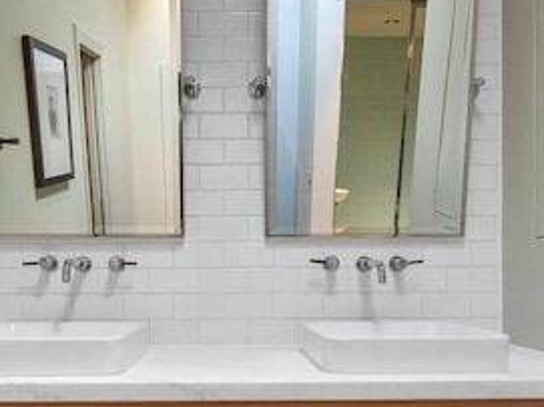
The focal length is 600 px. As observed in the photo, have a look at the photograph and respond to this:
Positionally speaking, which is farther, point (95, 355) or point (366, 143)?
point (366, 143)

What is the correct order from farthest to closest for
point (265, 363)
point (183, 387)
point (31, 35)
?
point (31, 35) > point (265, 363) > point (183, 387)

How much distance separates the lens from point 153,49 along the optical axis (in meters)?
1.81

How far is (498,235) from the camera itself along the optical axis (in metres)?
1.92

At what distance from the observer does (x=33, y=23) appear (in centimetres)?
179

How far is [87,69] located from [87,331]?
0.77m

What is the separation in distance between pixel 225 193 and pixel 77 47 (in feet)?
1.99

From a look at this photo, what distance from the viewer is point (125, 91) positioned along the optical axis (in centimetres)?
181

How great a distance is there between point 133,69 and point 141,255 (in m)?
0.55

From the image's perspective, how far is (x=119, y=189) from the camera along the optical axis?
1.80 metres

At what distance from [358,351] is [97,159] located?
1012mm

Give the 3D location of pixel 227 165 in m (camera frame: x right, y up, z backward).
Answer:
(-0.14, 0.11, -1.86)

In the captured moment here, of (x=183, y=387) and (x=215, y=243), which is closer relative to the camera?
(x=183, y=387)

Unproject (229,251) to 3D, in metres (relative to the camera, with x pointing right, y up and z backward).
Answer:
(-0.13, -0.15, -1.83)

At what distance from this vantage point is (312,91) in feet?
6.08

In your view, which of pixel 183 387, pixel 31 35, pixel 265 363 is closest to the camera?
pixel 183 387

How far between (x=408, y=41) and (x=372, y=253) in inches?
25.1

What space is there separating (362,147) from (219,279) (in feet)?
1.92

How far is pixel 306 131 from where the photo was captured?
1.85 m

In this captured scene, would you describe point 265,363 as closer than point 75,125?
Yes

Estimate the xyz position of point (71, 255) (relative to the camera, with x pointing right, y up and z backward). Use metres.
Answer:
(-0.61, -0.16, -1.79)

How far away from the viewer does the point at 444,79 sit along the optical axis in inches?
74.8

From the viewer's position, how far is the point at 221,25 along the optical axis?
6.19ft
